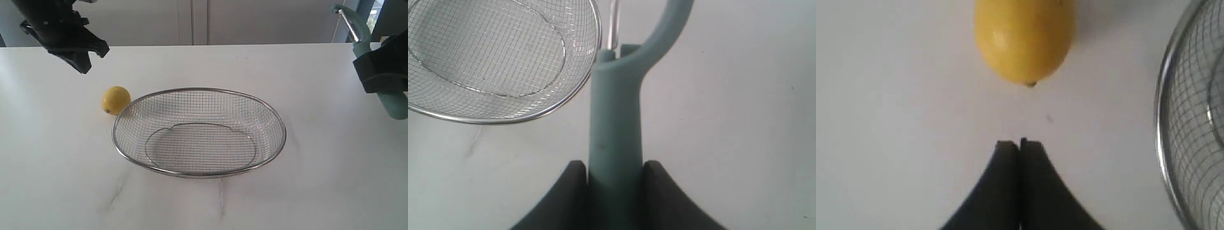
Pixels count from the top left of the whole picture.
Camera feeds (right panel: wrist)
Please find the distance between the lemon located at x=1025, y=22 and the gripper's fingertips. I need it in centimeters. 10.0cm
